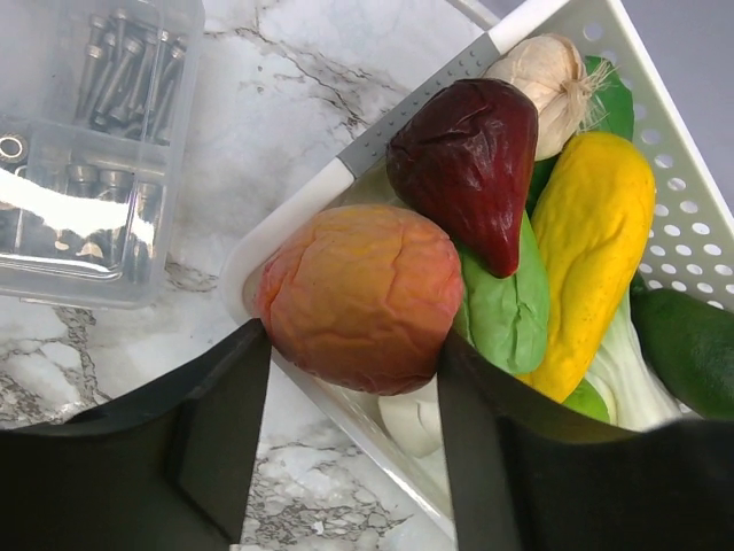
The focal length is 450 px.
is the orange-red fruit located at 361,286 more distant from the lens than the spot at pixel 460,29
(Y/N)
N

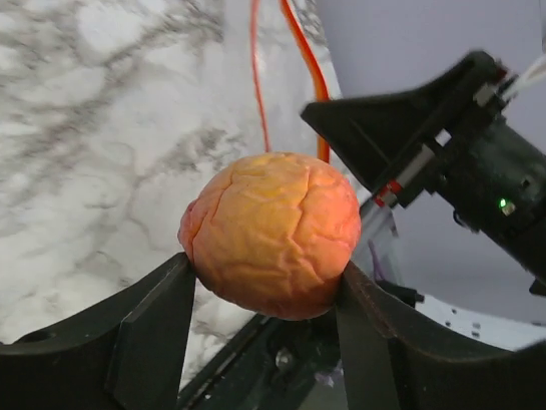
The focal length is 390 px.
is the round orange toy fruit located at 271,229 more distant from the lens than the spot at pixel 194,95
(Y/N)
N

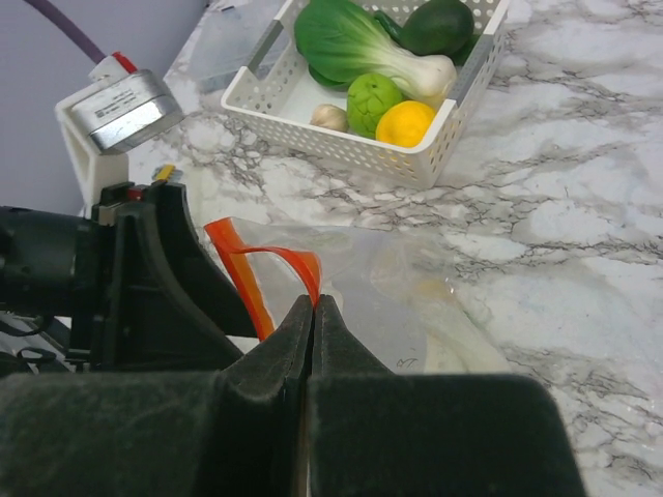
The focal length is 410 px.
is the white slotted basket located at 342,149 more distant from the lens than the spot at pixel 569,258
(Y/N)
Y

